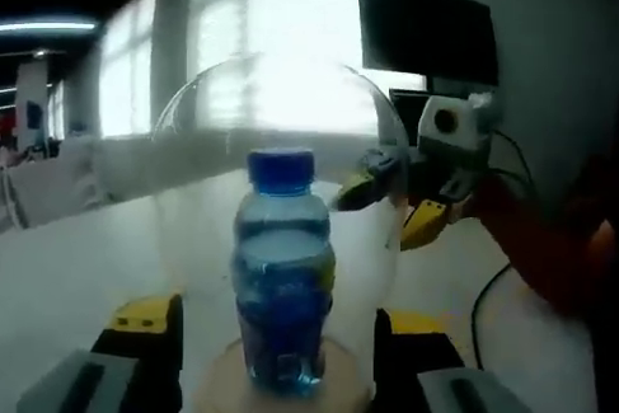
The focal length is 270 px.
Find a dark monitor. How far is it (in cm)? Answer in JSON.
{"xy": [420, 31], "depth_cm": 78.8}
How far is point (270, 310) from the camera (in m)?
0.155
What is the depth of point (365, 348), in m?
0.249
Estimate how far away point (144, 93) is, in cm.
243.7
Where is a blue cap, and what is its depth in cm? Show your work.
Pixel: (278, 170)
Endpoints: (249, 171), (313, 171)
Size in the image = 313 - 249 = 64 px
Physical size: about 3.7 cm
Depth = focal length * physical size / size in the image = 270 * 3.7 / 64 = 15.6 cm
